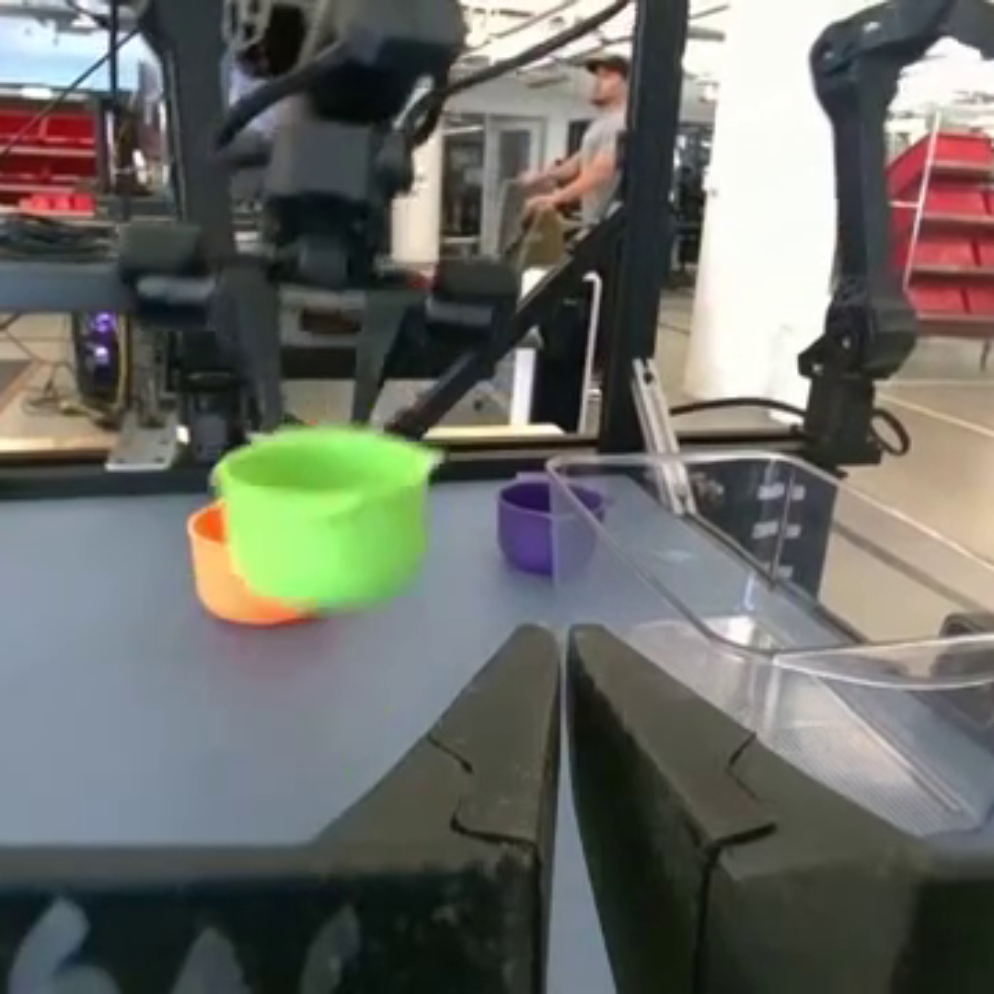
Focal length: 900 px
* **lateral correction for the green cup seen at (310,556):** Left
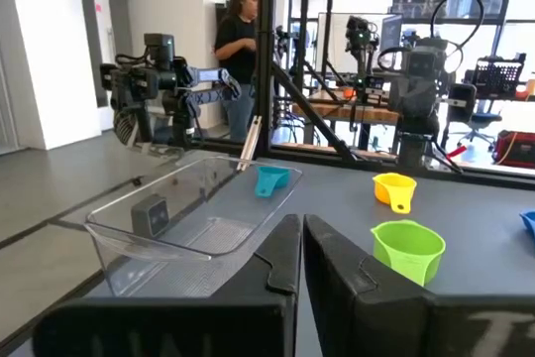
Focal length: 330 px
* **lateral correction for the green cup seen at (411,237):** Right
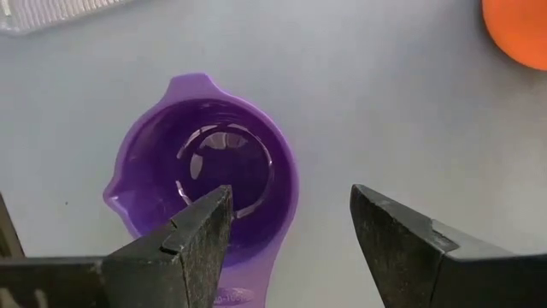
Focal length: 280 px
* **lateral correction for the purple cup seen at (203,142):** Left
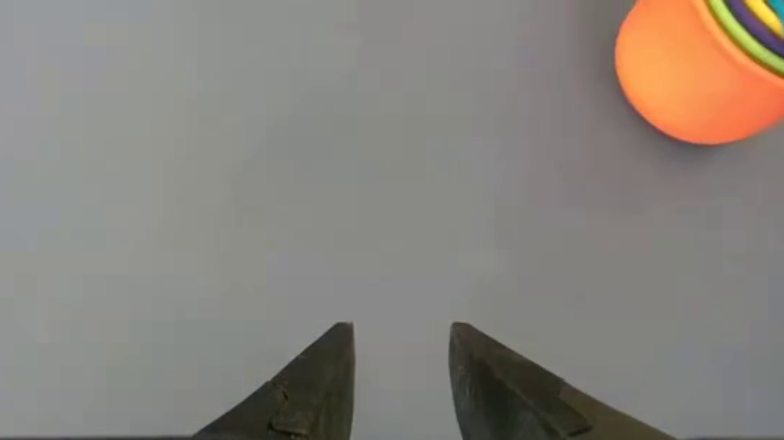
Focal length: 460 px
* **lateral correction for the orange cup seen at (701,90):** Right
